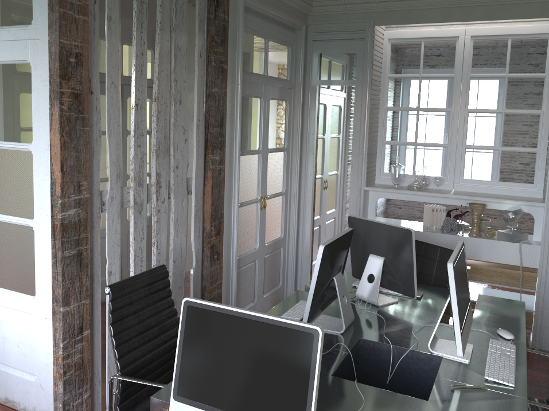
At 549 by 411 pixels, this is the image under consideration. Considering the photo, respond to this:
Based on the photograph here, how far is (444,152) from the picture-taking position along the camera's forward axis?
469 cm

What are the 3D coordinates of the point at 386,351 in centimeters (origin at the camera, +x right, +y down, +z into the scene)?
(55, 71, 252)

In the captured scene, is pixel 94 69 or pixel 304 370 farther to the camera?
pixel 94 69

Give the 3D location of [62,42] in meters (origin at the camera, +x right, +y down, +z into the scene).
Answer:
(-0.96, -0.74, 2.26)

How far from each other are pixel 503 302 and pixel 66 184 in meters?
2.59

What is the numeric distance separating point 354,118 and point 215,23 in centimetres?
178

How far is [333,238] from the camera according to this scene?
257cm

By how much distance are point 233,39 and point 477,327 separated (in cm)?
243

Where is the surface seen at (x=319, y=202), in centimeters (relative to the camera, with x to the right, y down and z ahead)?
(50, -3, 567)

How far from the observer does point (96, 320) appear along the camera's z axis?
2728 millimetres

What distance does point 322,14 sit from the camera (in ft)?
15.2

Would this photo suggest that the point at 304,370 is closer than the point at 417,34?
Yes

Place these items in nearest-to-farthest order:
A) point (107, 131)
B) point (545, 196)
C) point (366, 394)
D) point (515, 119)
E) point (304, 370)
point (304, 370), point (366, 394), point (107, 131), point (545, 196), point (515, 119)

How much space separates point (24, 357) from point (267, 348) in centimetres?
216

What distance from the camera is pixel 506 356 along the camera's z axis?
7.86ft

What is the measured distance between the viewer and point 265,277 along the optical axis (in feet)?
15.1

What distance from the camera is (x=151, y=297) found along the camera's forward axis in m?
2.57

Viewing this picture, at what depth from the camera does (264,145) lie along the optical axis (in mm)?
4281

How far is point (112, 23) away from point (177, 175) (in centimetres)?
101

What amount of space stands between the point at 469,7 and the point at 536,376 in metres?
2.91

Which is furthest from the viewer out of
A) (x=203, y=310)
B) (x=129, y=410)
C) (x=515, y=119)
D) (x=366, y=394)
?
(x=515, y=119)

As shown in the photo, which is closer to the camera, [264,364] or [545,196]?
[264,364]

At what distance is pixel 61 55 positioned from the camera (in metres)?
2.26
